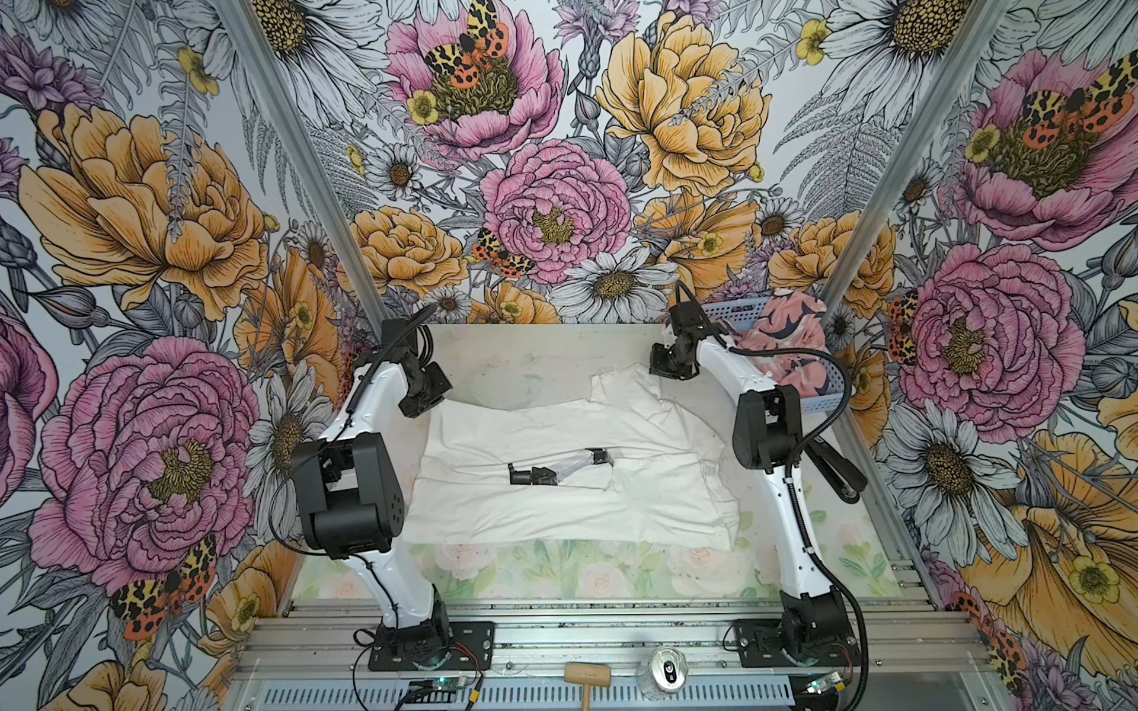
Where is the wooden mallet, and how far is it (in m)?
(593, 671), 0.716 m
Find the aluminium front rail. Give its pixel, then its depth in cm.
(289, 644), 77.7 cm
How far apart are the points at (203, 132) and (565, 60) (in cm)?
58.5
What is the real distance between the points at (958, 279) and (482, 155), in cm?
92.7
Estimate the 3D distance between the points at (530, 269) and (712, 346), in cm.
52.5
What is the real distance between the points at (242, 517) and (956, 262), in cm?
131.7
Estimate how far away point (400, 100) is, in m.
0.837
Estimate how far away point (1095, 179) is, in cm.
59.2
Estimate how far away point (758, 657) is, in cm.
74.2
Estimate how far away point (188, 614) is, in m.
0.648
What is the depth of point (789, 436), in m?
0.708
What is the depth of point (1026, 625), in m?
0.688
